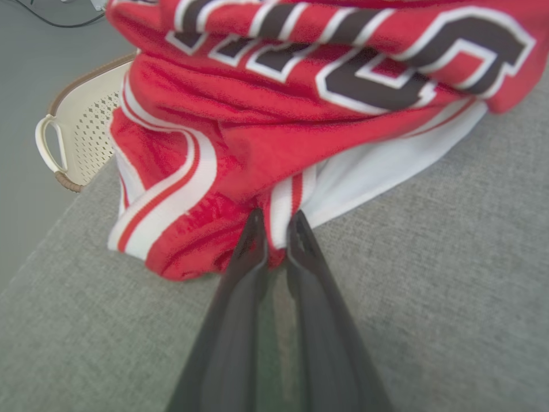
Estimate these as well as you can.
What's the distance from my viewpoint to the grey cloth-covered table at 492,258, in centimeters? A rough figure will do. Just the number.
9

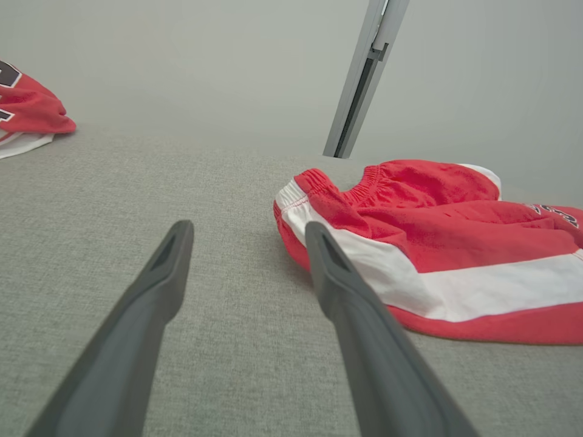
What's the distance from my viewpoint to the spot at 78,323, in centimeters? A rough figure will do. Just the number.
16

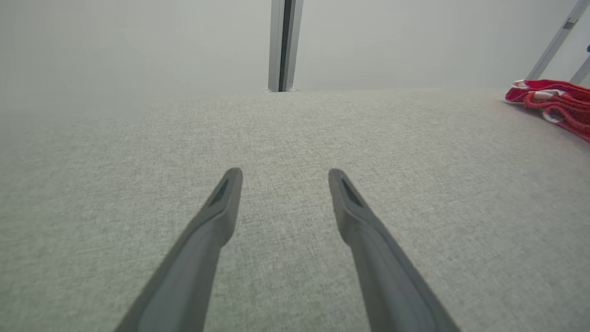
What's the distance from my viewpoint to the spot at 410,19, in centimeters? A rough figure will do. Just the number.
58

